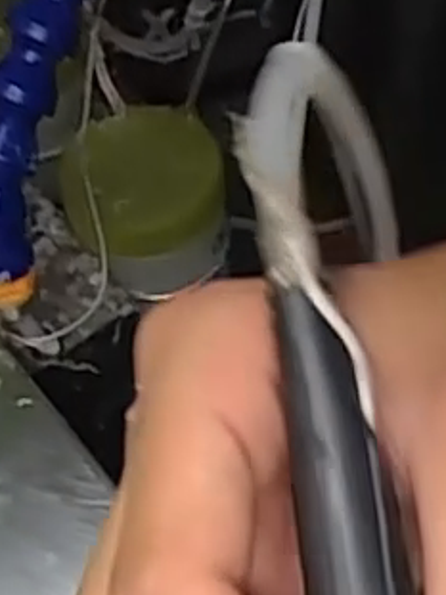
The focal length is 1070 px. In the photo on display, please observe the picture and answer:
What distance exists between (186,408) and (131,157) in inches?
13.81

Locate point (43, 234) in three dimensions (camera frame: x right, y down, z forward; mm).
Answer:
(-83, -28, 509)

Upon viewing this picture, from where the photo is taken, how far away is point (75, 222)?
0.509 meters

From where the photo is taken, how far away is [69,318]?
1.585 ft

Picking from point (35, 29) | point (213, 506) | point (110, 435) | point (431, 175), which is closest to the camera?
point (213, 506)

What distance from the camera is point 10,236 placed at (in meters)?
0.397

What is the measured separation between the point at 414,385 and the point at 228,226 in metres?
0.376

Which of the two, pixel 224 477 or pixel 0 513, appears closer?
pixel 224 477

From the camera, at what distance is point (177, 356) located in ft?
0.531

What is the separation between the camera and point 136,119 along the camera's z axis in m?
0.510

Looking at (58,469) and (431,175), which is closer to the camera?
(58,469)

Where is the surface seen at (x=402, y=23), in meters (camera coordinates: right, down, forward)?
(0.132, -0.198, 0.804)

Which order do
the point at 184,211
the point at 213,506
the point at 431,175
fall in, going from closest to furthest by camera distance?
the point at 213,506
the point at 184,211
the point at 431,175

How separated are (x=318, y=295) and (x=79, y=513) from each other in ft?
0.815

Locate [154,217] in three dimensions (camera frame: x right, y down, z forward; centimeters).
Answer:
(-3.1, -3.5, 48.6)

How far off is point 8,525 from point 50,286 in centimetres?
14.8

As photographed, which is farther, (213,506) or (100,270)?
(100,270)

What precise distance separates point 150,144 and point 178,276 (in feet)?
0.206

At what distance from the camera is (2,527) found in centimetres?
37.7

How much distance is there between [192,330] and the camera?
165 mm

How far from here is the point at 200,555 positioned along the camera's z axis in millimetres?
141

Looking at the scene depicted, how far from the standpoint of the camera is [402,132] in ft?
2.822
